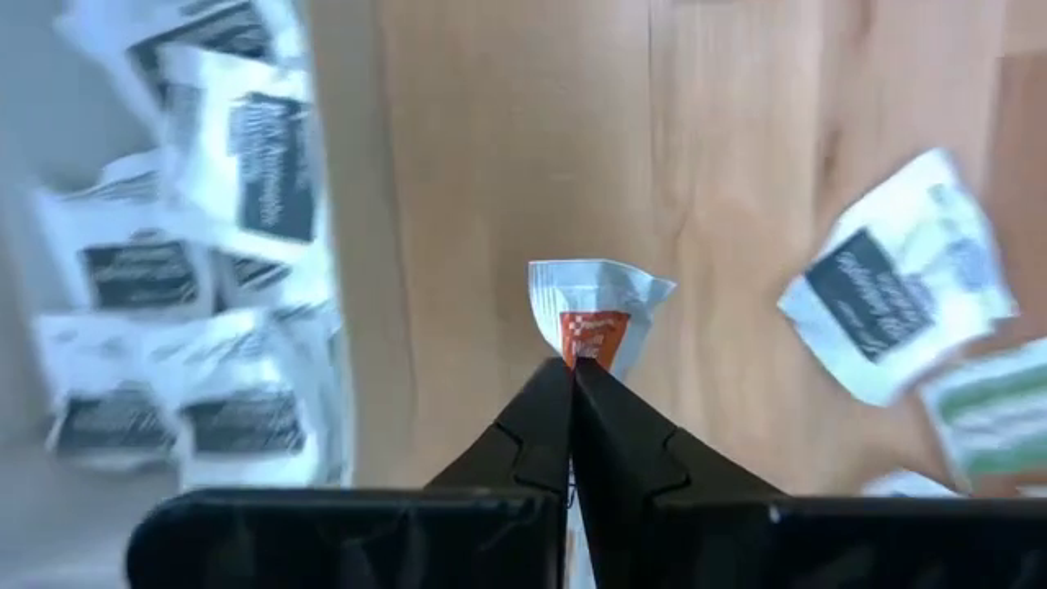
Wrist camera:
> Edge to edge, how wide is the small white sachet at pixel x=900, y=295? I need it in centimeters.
About 5.6 centimeters
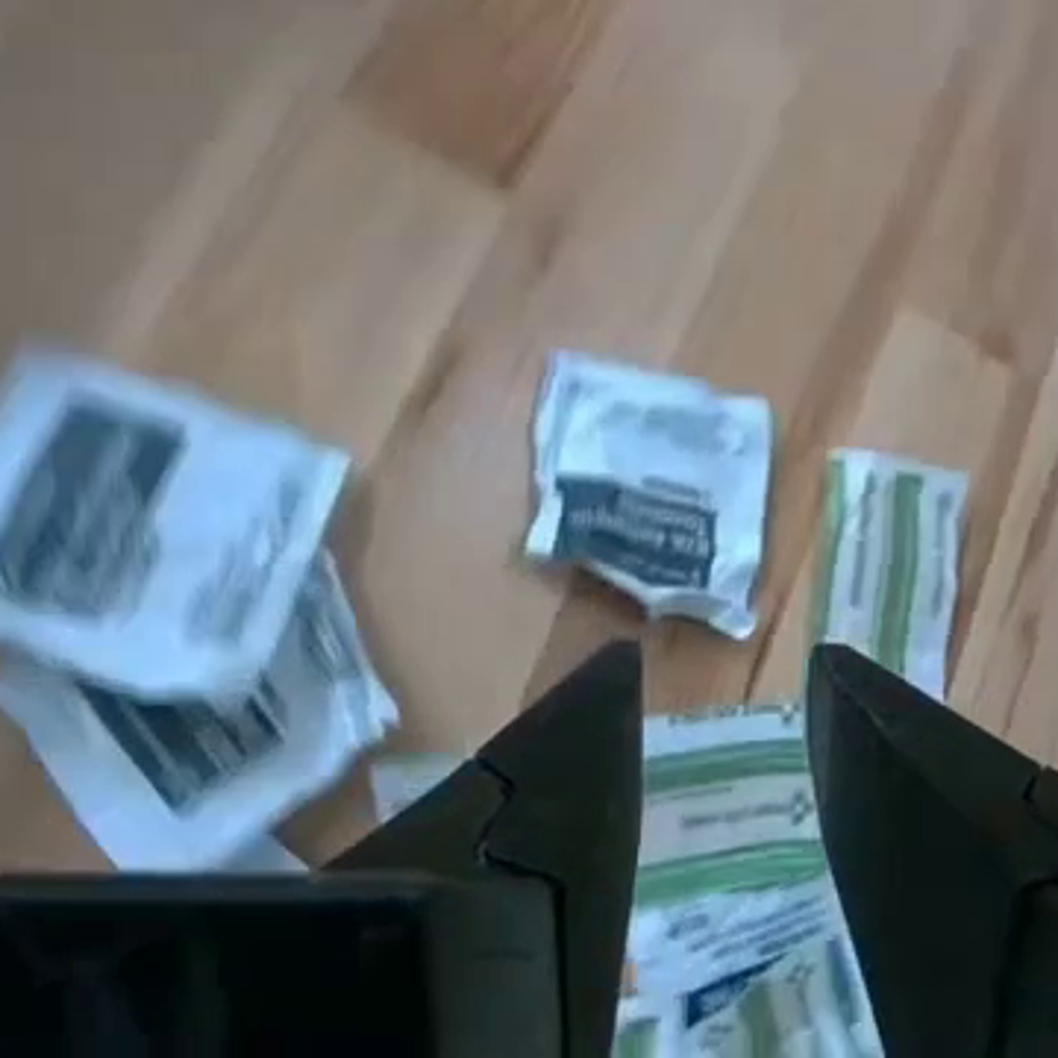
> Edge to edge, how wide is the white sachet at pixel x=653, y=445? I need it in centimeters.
About 4.9 centimeters
